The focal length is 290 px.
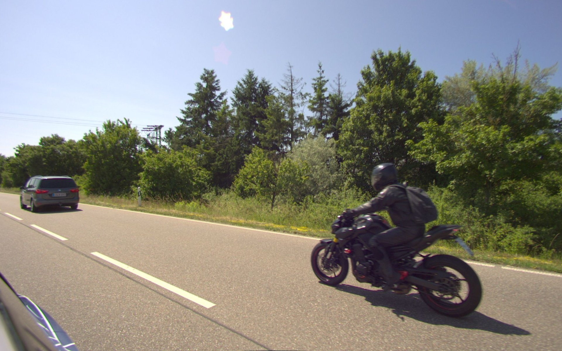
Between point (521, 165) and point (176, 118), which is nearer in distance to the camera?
point (521, 165)

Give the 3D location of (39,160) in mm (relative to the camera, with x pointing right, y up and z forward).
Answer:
(-30398, 1710, 37358)

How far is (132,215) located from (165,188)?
8.33 m

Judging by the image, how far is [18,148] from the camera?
4513 cm

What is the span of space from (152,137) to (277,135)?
73.3 feet

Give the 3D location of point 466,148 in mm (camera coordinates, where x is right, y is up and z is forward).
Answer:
(5736, 758, 8839)

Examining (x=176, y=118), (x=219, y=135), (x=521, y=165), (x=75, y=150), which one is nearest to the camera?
(x=521, y=165)

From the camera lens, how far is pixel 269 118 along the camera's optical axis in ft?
87.4

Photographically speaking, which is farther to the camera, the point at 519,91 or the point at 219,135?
the point at 219,135

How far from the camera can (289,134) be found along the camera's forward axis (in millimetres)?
26086

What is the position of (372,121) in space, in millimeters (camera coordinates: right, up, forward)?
(5054, 2740, 15416)

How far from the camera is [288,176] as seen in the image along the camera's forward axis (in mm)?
14293

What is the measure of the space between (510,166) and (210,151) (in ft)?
80.5

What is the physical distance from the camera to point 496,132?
7.49m

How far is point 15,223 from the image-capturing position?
1053 cm

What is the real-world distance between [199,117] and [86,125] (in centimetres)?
1537

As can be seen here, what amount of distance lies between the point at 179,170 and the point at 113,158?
1351 cm

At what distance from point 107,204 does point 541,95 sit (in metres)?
21.4

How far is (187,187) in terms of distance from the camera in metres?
21.2

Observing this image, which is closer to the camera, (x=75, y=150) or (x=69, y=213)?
(x=69, y=213)

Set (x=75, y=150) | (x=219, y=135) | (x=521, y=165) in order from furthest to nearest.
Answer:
(x=75, y=150)
(x=219, y=135)
(x=521, y=165)

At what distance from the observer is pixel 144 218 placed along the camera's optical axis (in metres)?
11.7

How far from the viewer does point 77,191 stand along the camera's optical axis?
1284 cm
